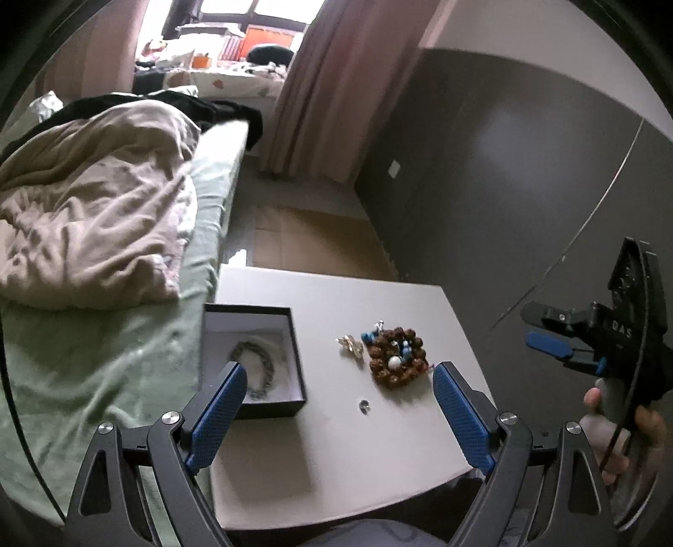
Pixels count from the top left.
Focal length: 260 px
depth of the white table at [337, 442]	26.2 cm.
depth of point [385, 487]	23.4 cm.
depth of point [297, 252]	114.1 cm.
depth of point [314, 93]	113.7 cm.
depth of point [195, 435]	6.4 cm.
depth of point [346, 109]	127.0 cm.
